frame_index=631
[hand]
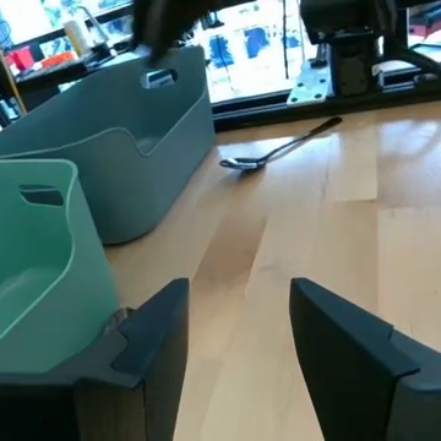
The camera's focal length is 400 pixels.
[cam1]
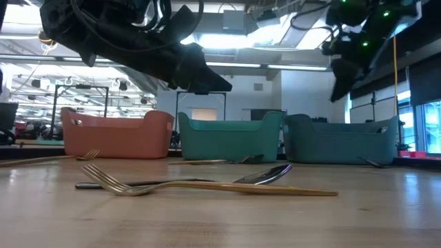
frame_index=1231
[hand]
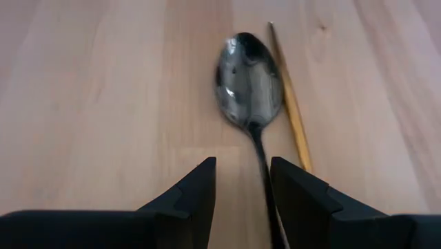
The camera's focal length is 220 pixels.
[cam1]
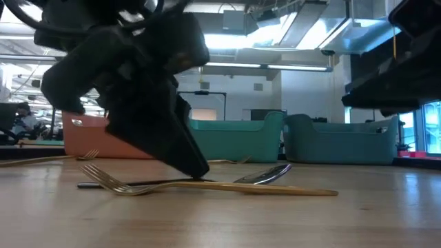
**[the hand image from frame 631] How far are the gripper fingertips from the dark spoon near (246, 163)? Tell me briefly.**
It's 34 centimeters.

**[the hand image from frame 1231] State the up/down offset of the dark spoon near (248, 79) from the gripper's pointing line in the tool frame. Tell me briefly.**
Go 4 centimeters up.

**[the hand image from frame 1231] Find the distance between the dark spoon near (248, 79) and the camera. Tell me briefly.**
Approximately 12 centimeters.

